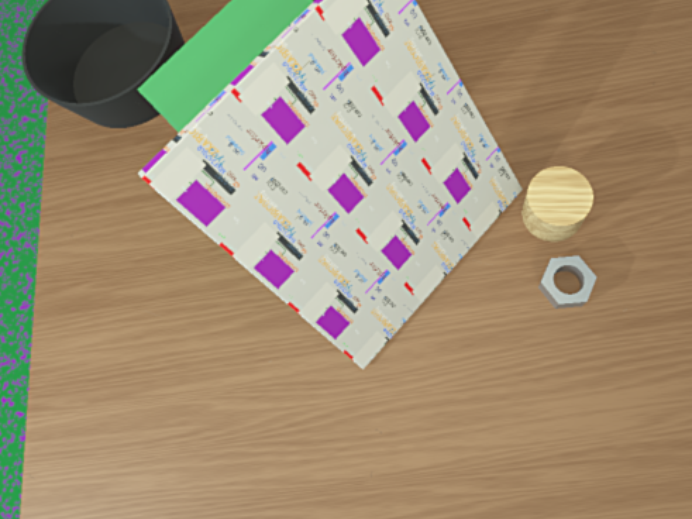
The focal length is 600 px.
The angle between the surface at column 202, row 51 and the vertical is 90 deg.
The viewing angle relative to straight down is 19 deg.
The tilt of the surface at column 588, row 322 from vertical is 90 deg.
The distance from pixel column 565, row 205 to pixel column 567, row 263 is 4 centimetres.
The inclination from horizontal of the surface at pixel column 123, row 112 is 80 deg.
